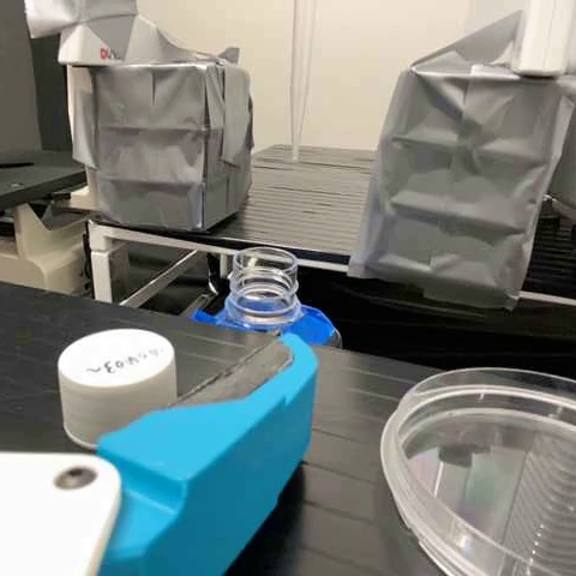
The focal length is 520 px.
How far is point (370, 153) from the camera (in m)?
0.774
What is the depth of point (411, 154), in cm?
28.7
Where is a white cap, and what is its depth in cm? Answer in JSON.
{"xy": [115, 372], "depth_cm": 16.8}
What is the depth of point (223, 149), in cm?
37.4
